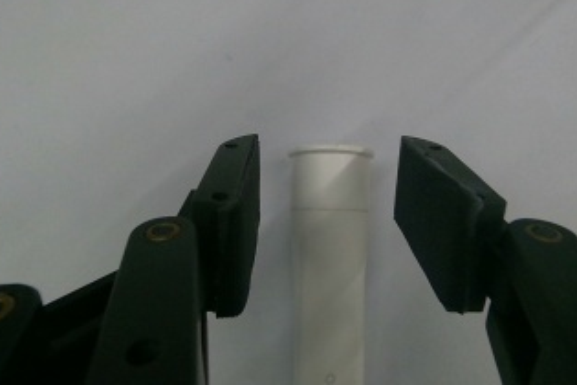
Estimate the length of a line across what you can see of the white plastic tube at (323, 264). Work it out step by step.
Physical size ≈ 2.0 cm
Endpoints: (293, 264), (365, 264)
Size in the image = 365 − 293 = 72 px
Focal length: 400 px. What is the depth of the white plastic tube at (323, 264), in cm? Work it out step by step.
Depth = focal length × physical size ÷ size in the image = 400 × 2.0 ÷ 72 = 11.1 cm
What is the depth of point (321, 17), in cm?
14.7
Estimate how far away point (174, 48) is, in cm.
14.7
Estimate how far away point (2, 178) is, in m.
0.14
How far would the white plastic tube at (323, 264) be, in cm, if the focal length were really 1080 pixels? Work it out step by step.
Depth = focal length × physical size ÷ size in the image = 1080 × 2.0 ÷ 72 = 30.0 cm
